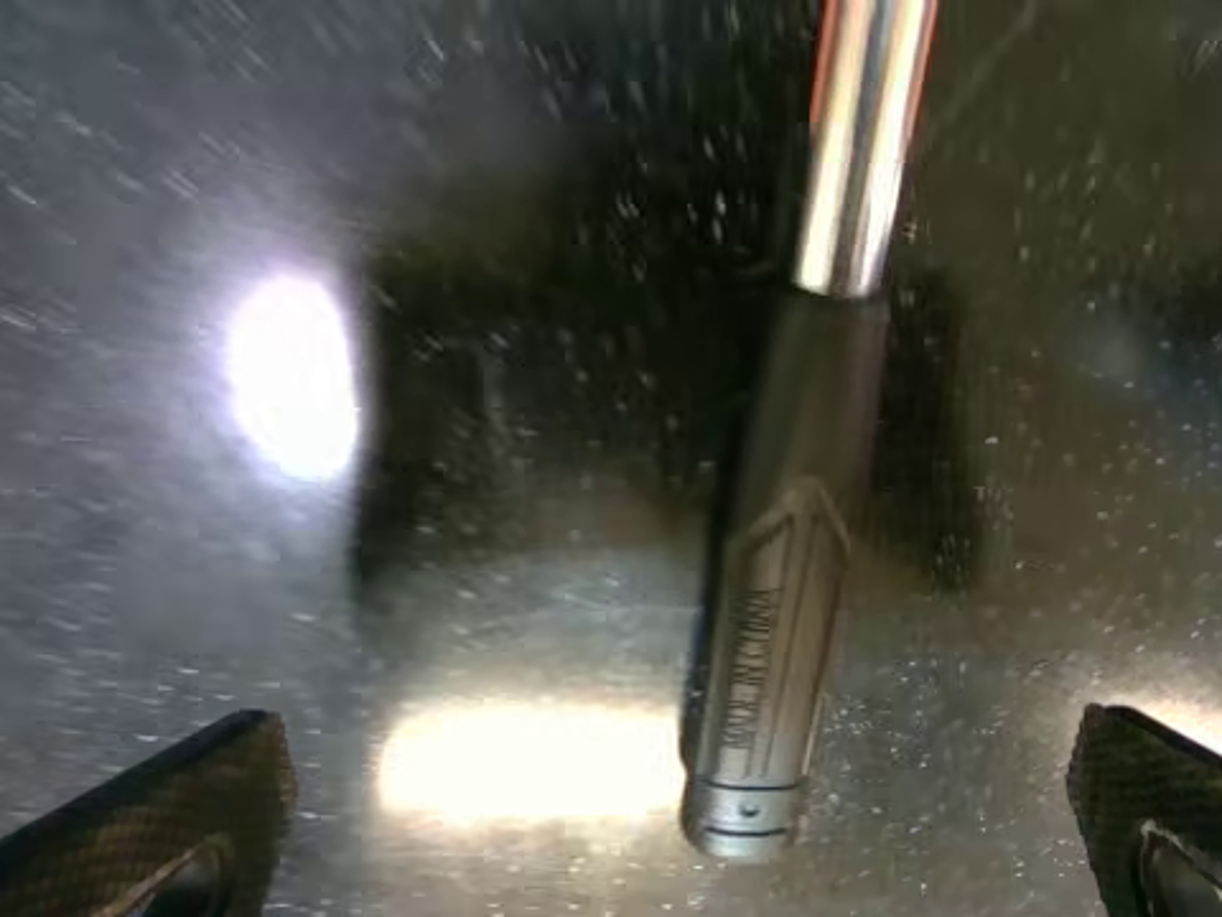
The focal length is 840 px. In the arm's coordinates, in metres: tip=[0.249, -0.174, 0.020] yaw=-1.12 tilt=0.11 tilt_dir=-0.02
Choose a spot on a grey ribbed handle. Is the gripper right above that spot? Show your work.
Grey ribbed handle: at (770, 599)
Where the gripper would land: (680, 626)
Error right in the image ≈ 0.011 m
Error up in the image ≈ 0.009 m
Image right, in the arm's axes = (cos(yaw), sin(yaw)) = (cos(-1.12), sin(-1.12)) = (0.436, -0.900)
Image up, in the arm's axes = (-sin(yaw), cos(yaw)) = (0.900, 0.436)
Move = error right × image right + error up × image up = 0.011 × (0.436, -0.900) + 0.009 × (0.900, 0.436) = (0.013, -0.006) m
Target = tip + move = (0.249, -0.174) + (0.013, -0.006) = (0.262, -0.180) m
Length of the move = √(0.013² + (-0.006)²) = 0.014 m
Lined up (within 0.02 m)? 0.014 < 0.02, so yes
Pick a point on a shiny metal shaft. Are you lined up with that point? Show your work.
Shiny metal shaft: at (864, 128)
Where the gripper would land: (680, 626)
Error right in the image ≈ 0.018 m
Error up in the image ≈ 0.066 m
Image right, in the arm's axes = (cos(yaw), sin(yaw)) = (cos(-1.12), sin(-1.12)) = (0.436, -0.900)
Image up, in the arm's axes = (-sin(yaw), cos(yaw)) = (0.900, 0.436)
Move = error right × image right + error up × image up = 0.018 × (0.436, -0.900) + 0.066 × (0.900, 0.436) = (0.067, 0.013) m
Target = tip + move = (0.249, -0.174) + (0.067, 0.013) = (0.316, -0.161) m
Length of the move = √(0.067² + 0.013²) = 0.068 m
Lined up (within 0.02 m)? 0.068 ≥ 0.02, so no
